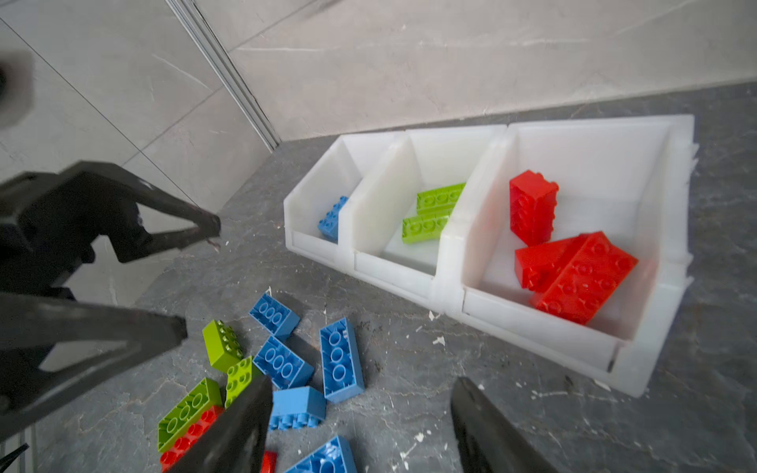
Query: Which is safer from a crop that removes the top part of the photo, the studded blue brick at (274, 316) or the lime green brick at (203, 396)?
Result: the lime green brick
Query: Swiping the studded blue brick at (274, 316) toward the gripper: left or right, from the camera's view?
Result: right
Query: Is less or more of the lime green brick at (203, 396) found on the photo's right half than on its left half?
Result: less
